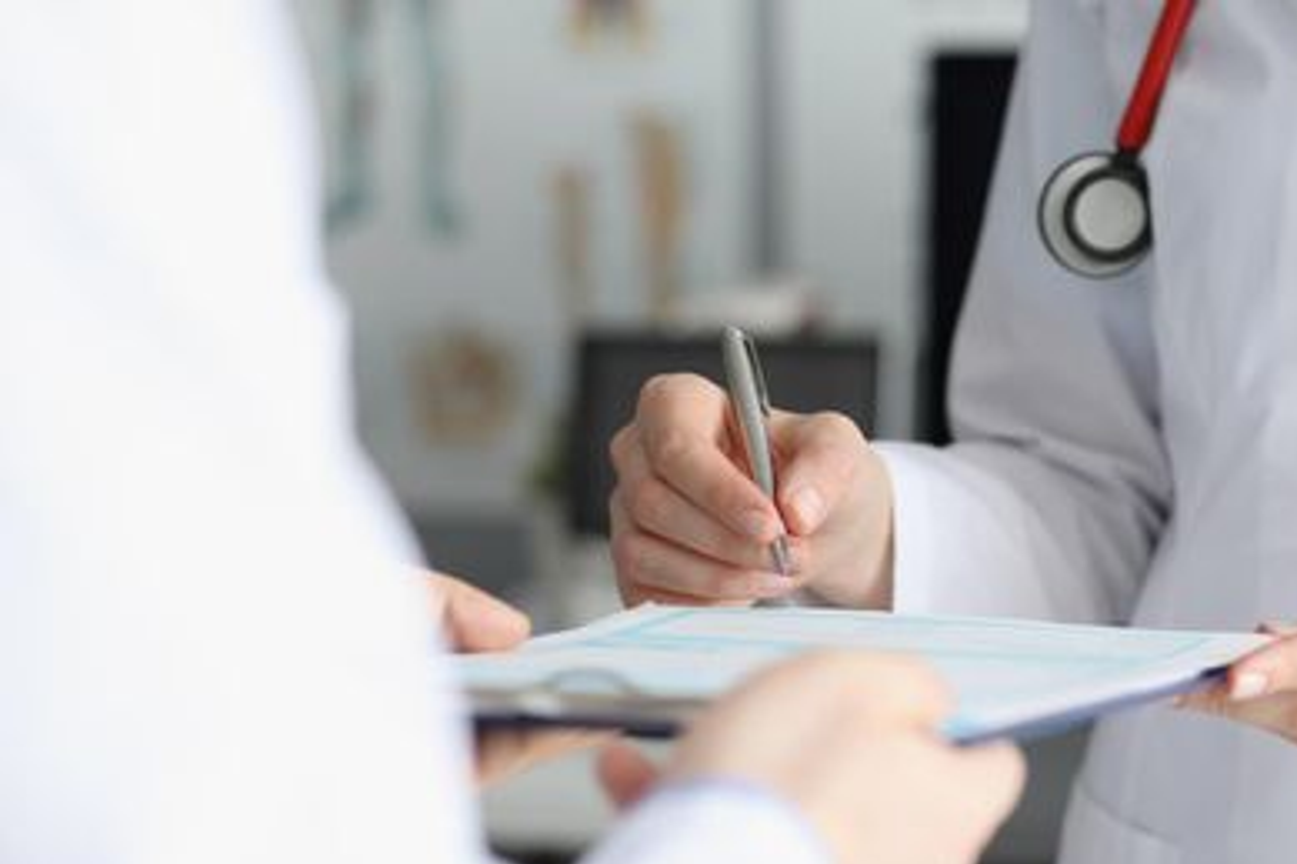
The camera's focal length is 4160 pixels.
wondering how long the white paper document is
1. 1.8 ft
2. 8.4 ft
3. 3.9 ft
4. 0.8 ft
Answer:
4
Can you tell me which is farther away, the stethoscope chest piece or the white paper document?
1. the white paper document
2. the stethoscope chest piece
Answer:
2
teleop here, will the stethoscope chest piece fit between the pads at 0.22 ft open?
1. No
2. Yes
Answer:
2
